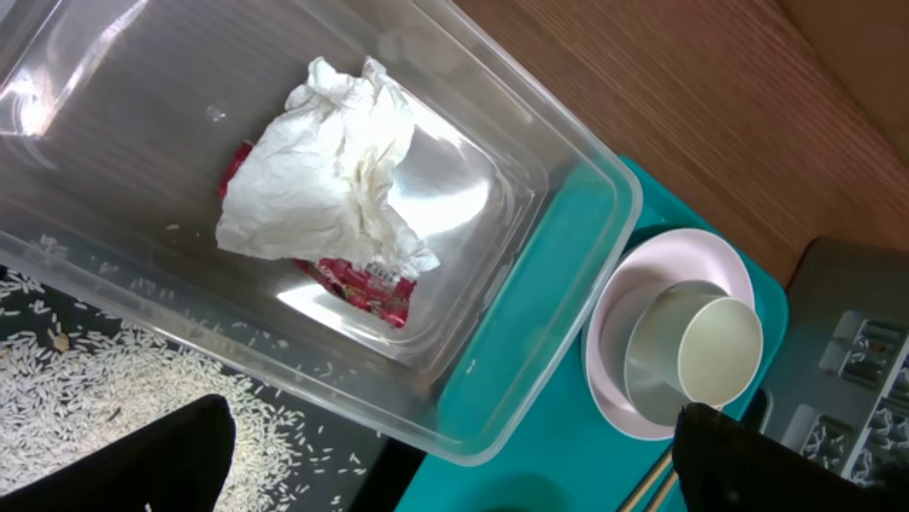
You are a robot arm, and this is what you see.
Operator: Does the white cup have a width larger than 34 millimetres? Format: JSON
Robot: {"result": true}
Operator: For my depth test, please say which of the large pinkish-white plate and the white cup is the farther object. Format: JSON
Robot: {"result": "large pinkish-white plate"}
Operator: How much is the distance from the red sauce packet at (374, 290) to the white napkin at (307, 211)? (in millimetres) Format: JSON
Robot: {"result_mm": 61}
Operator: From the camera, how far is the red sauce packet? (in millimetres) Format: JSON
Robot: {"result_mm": 279}
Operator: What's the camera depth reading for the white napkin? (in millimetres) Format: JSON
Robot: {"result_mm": 255}
